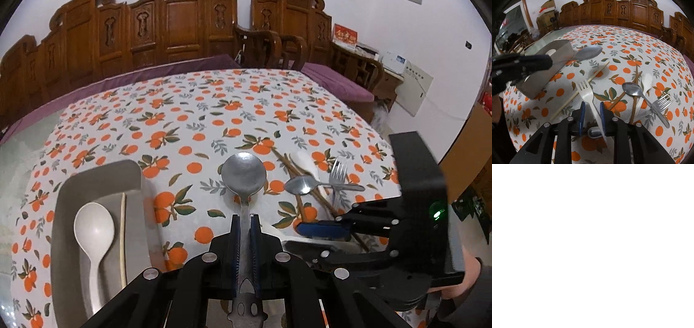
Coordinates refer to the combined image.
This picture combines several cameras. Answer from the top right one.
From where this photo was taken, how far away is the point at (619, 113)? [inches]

5 inches

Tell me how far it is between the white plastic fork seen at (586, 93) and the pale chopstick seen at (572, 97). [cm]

3 centimetres

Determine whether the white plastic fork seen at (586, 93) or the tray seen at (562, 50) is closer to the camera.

the white plastic fork

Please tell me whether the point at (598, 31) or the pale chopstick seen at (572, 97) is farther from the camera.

the point at (598, 31)

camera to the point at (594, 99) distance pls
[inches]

6 inches

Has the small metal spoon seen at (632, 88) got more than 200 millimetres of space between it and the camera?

no

